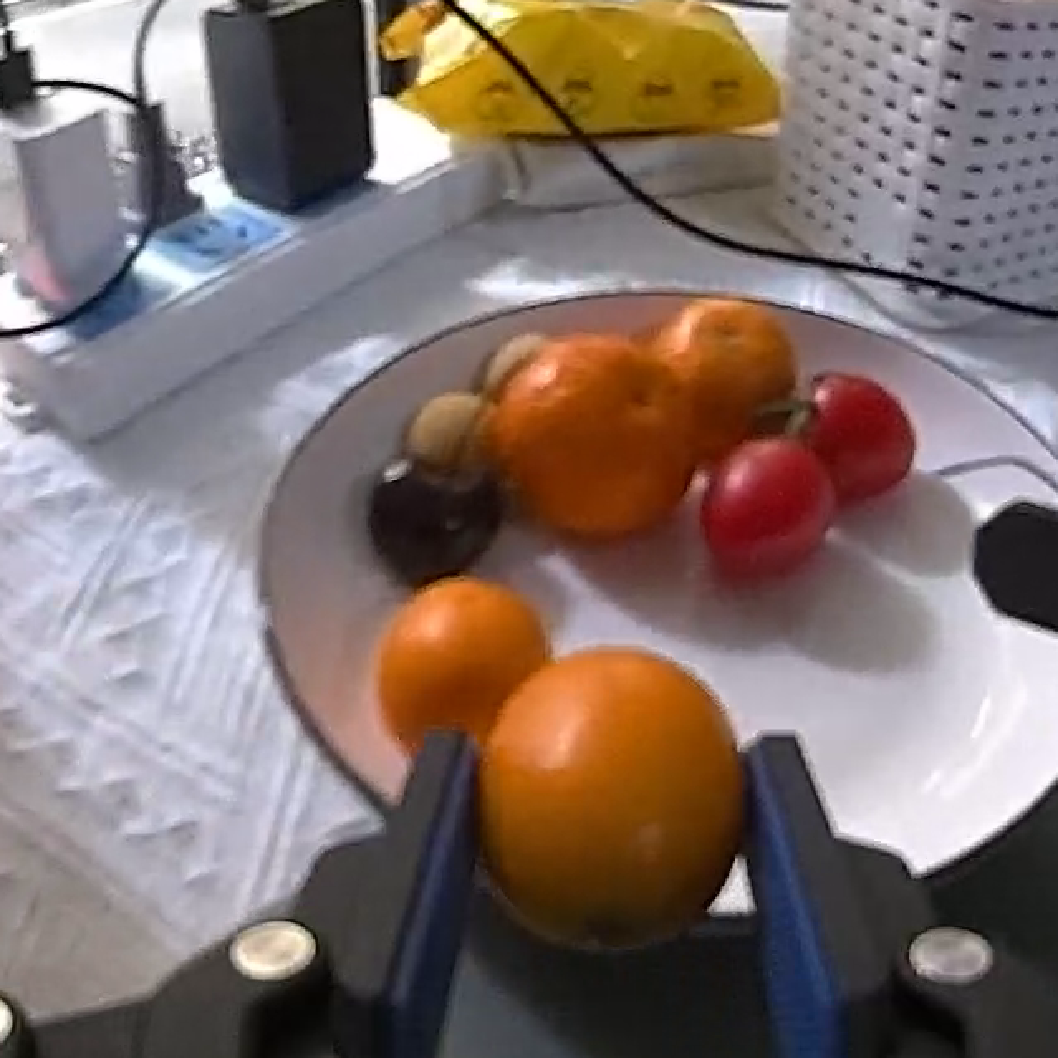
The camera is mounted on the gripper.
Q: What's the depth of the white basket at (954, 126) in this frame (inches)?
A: 10.4 inches
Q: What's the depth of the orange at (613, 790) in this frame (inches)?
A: 4.1 inches
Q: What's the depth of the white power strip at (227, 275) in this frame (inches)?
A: 10.9 inches
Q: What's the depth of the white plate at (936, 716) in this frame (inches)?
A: 7.6 inches
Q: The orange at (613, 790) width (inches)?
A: 1.1 inches
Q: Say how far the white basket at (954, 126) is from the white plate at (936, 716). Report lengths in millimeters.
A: 170 millimeters
